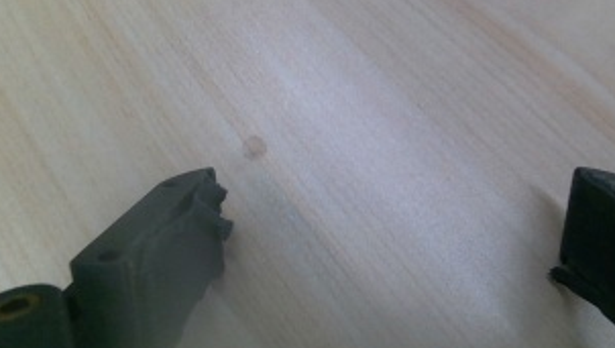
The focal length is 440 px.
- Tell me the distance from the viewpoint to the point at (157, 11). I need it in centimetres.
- roughly 13.1 cm
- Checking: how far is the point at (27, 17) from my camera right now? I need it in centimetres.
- roughly 13.6 cm
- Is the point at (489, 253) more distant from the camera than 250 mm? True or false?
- false
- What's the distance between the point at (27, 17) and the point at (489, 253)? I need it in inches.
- roughly 5.7 in
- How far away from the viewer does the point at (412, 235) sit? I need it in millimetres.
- roughly 102 mm
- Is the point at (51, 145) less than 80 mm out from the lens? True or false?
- false
